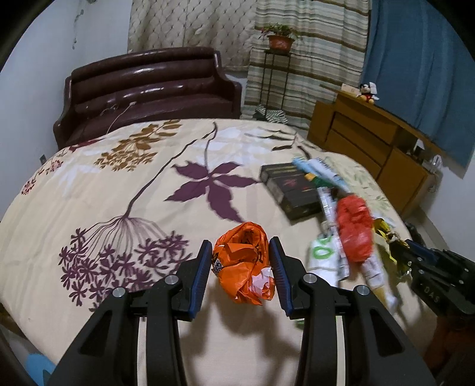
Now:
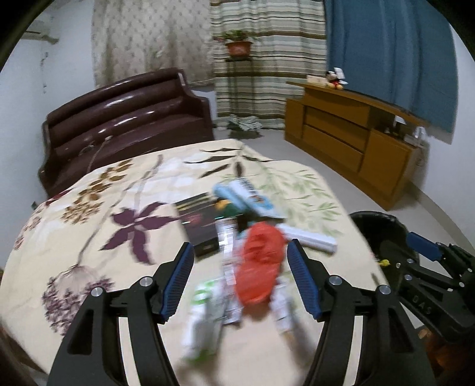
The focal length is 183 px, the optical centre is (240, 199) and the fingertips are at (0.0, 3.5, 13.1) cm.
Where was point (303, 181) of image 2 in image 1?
[360, 175]
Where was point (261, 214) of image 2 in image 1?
[347, 191]
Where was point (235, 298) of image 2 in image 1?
[344, 256]
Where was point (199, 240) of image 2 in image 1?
[300, 202]
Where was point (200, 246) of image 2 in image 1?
[301, 208]
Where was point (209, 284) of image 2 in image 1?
[322, 242]
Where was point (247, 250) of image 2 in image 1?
[351, 215]
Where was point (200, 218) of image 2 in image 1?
[295, 183]
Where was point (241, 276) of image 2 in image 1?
[349, 236]
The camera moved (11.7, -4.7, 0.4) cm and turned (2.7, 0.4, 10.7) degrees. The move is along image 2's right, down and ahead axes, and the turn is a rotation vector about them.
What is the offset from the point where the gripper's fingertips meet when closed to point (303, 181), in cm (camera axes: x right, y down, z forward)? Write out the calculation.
In image 1: (360, 175)
Lens distortion: too large to triangulate
Depth by eye ≈ 31.3 cm
Right of the camera ≈ 11.4 cm
Down from the camera ≈ -3.3 cm
Offset = (right, down, depth) − fingertips = (11.4, -3.3, 31.3) − (0.0, 3.5, 13.1) = (11.4, -6.8, 18.2) cm
Between the fingers? no
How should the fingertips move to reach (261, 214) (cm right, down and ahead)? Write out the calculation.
In image 1: (347, 191)
Lens distortion: too large to triangulate
Depth by eye ≈ 22.3 cm
Right of the camera = (x − centre x) × depth / focal length = (261 − 240) × 22.3 / 183 = 2.6 cm
Down from the camera = (y − centre y) × depth / focal length = (214 − 199) × 22.3 / 183 = 1.8 cm
Offset = (right, down, depth) − fingertips = (2.6, 1.8, 22.3) − (0.0, 3.5, 13.1) = (2.6, -1.7, 9.2) cm
Between the fingers? no
